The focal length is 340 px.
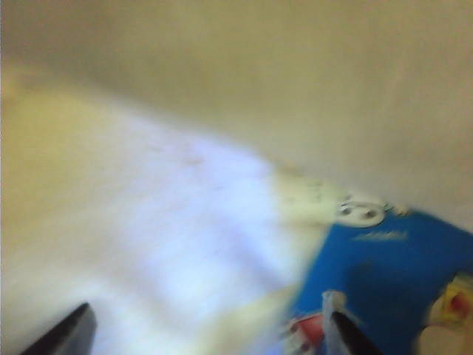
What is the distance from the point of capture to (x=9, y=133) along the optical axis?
0.907 feet

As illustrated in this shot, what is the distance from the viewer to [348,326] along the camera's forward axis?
0.283 ft

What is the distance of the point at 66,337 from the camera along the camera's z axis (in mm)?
80

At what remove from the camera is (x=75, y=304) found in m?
0.189

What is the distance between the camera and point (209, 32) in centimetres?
20.9

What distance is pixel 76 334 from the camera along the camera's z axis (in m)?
0.085

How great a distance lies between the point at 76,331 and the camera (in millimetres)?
84

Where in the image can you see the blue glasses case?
(384,274)
